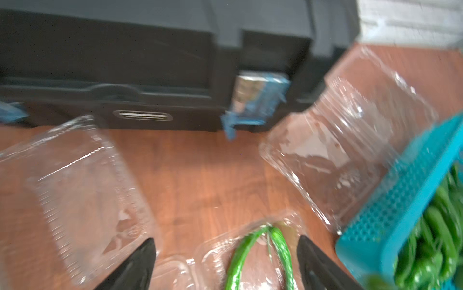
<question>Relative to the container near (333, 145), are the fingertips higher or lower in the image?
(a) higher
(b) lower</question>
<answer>(b)</answer>
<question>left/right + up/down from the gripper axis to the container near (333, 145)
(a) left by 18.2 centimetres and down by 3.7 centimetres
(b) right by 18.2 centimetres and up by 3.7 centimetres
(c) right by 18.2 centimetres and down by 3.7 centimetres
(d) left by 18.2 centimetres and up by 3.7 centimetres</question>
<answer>(c)</answer>
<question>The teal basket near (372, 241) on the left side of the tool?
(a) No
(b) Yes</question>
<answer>(a)</answer>
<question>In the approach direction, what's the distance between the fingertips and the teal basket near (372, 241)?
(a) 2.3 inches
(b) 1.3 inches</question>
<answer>(a)</answer>
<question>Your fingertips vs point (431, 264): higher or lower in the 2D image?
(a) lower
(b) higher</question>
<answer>(b)</answer>
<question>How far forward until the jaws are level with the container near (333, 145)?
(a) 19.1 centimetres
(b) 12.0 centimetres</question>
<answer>(a)</answer>
